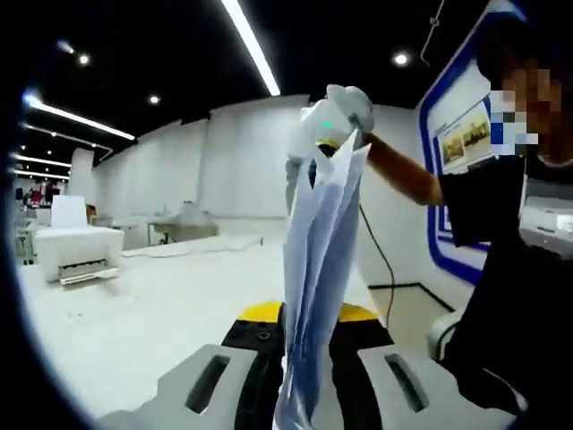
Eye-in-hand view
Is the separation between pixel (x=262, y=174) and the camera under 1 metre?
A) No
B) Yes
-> A
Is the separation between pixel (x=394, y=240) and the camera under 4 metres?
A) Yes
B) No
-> A
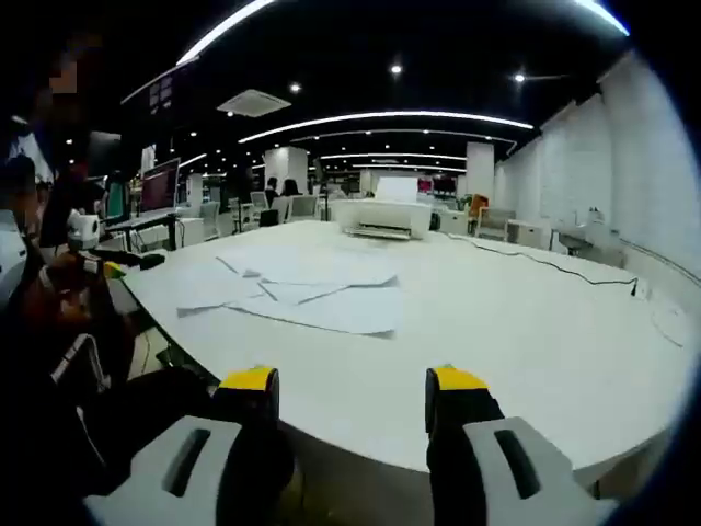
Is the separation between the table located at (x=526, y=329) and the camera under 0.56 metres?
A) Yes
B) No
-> A
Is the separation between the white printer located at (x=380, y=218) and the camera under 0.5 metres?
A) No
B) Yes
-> A
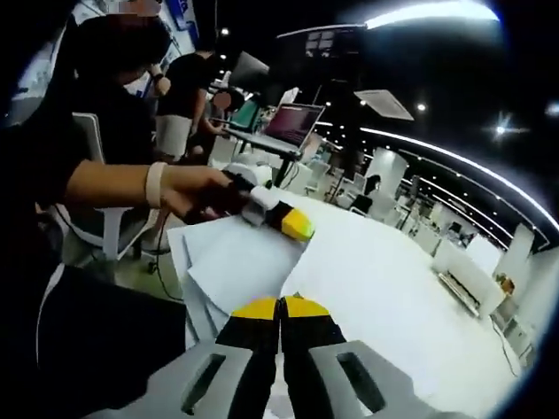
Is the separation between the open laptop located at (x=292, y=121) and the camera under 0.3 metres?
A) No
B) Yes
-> A
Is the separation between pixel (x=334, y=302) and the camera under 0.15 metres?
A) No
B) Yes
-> A
